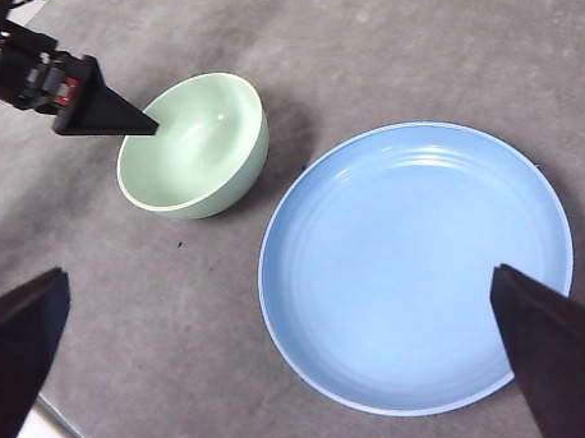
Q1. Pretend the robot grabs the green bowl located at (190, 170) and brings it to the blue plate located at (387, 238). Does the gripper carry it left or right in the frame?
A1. Right

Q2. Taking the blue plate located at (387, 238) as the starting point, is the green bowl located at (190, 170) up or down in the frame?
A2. Up

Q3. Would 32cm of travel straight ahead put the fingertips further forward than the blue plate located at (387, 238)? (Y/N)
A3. Y

